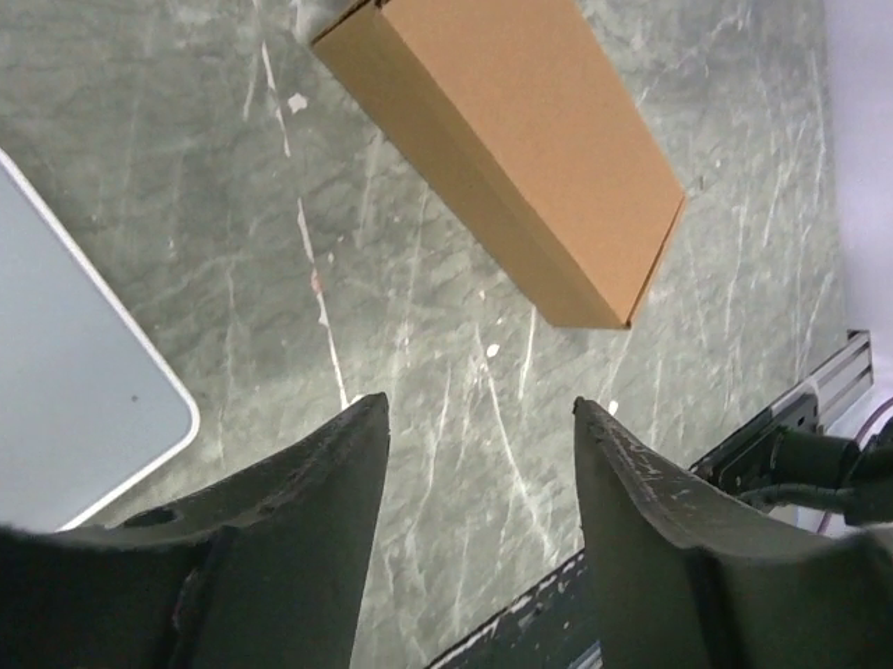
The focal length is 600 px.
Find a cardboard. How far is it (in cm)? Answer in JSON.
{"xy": [483, 80], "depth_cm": 23.0}
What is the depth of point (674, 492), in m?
0.087
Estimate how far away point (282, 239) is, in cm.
23.0
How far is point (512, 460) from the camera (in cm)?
31.6
